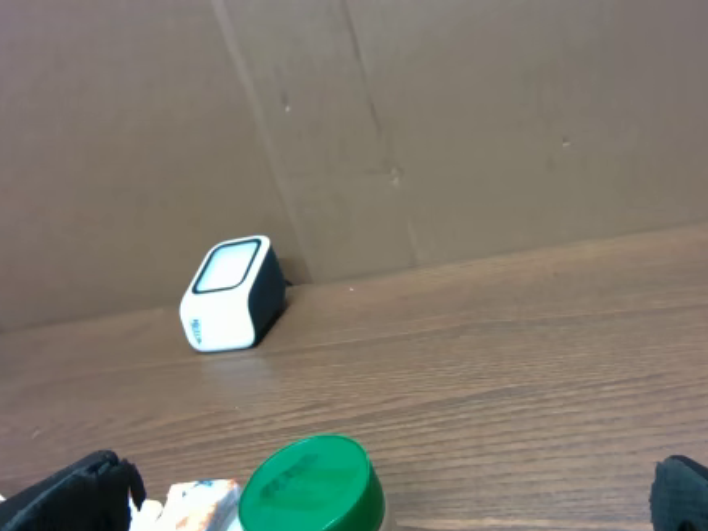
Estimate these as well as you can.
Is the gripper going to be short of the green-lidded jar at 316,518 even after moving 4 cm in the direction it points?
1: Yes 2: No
1
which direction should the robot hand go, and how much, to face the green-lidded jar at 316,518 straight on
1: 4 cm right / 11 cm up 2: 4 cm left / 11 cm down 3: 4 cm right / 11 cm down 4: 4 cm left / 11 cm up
2
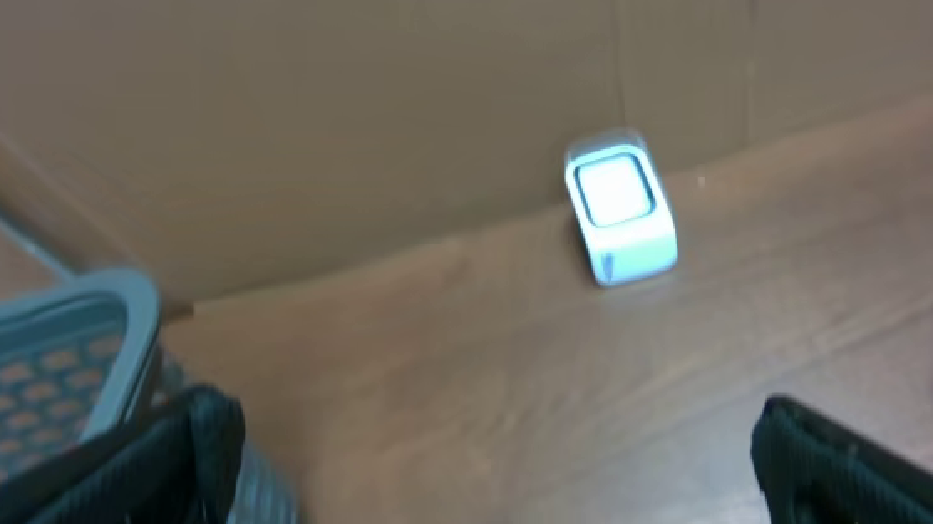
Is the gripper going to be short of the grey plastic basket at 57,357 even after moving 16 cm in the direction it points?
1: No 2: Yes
2
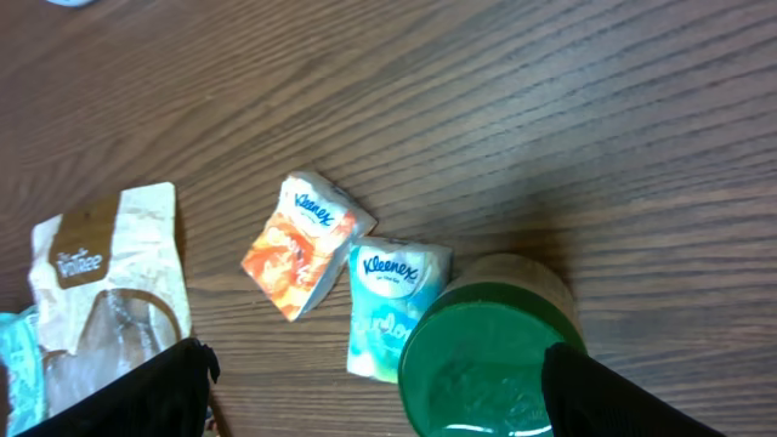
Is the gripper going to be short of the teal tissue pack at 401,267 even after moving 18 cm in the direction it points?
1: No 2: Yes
1
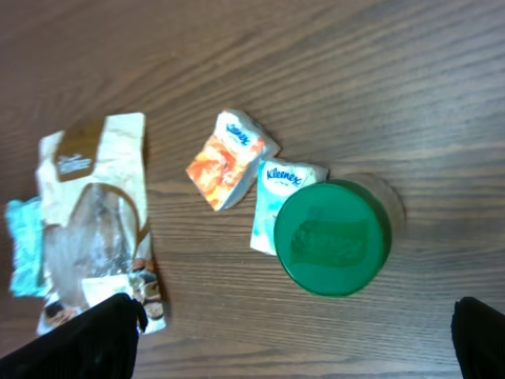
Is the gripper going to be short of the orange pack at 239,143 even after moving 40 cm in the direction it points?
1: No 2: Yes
1
